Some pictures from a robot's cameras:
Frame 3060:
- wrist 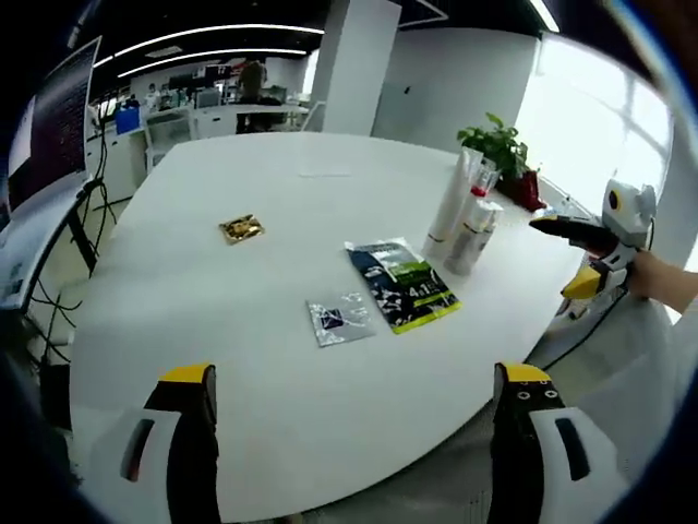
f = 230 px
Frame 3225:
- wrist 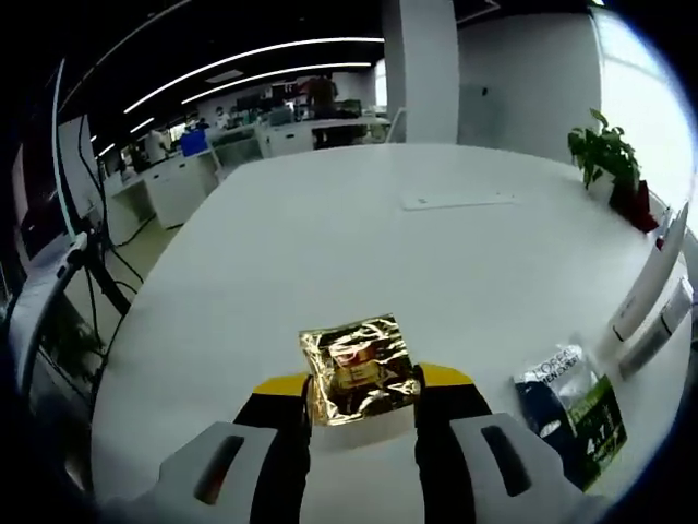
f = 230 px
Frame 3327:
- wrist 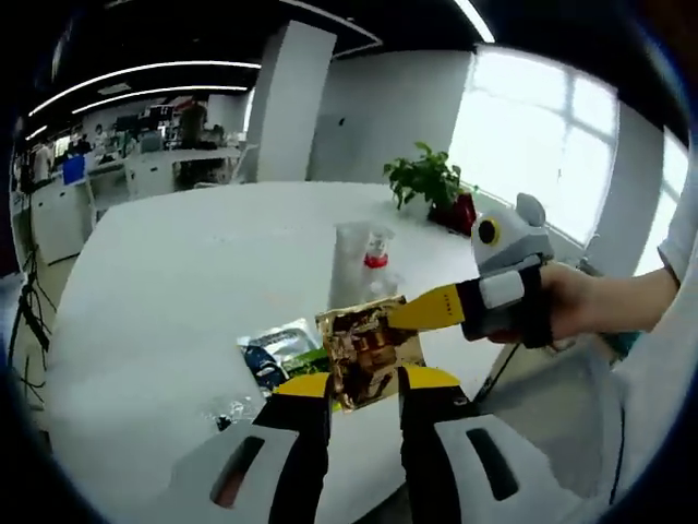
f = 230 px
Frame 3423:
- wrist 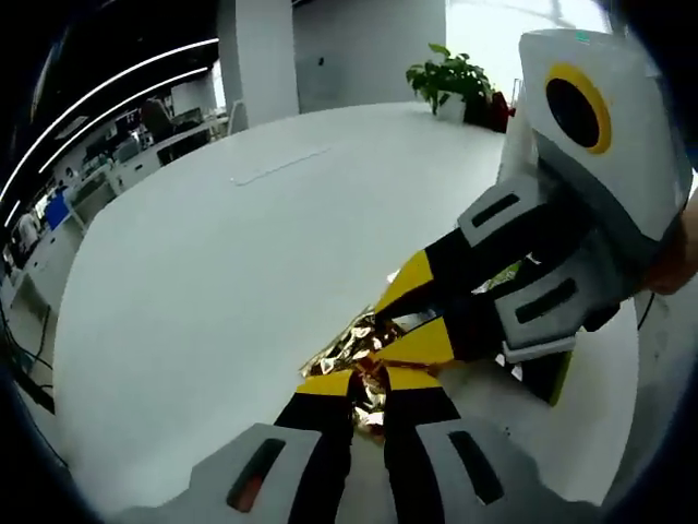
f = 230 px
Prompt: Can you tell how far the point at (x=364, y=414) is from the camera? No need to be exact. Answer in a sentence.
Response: The distance from the camera to the point at (x=364, y=414) is 100 mm.

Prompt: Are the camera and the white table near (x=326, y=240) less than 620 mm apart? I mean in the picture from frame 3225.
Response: yes

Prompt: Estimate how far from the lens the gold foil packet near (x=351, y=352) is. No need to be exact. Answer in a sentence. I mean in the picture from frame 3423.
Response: Along the camera's viewing axis, the gold foil packet near (x=351, y=352) is 130 mm out.

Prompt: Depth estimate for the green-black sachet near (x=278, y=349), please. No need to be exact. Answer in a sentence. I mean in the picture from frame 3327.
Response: Measured from the camera, the green-black sachet near (x=278, y=349) is 303 mm away.

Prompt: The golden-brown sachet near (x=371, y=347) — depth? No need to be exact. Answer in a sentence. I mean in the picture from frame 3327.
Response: Along the camera's viewing axis, the golden-brown sachet near (x=371, y=347) is 140 mm out.

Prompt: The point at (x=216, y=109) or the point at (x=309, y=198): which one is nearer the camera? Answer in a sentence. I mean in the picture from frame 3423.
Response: Comparing how far the point at (x=216, y=109) and the point at (x=309, y=198) are from the camera, the nearer is the point at (x=309, y=198).

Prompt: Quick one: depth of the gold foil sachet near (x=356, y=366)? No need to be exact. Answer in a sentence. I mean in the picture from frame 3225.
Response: Looking through the camera, the gold foil sachet near (x=356, y=366) is about 117 mm away.

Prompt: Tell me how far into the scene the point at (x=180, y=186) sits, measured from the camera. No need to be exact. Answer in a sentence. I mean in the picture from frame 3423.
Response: The camera sees the point at (x=180, y=186) at a depth of 366 mm.

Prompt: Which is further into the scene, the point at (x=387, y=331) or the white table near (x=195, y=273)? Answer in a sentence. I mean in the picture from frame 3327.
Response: Between the point at (x=387, y=331) and the white table near (x=195, y=273), the one lying at greater depth is the white table near (x=195, y=273).

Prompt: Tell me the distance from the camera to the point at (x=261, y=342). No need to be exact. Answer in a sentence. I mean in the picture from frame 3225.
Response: From where the picture was taken, the point at (x=261, y=342) is about 186 mm away.

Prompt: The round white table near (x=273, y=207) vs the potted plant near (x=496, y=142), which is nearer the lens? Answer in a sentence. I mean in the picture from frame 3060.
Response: Between the round white table near (x=273, y=207) and the potted plant near (x=496, y=142), the lens is nearest to the round white table.

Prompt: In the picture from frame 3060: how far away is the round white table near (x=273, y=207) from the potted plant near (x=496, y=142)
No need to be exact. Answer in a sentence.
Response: A straight line from the potted plant near (x=496, y=142) to the round white table near (x=273, y=207) would be 944 mm long.

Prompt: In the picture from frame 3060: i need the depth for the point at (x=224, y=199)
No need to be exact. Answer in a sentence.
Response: The point at (x=224, y=199) sits 398 mm from the camera.

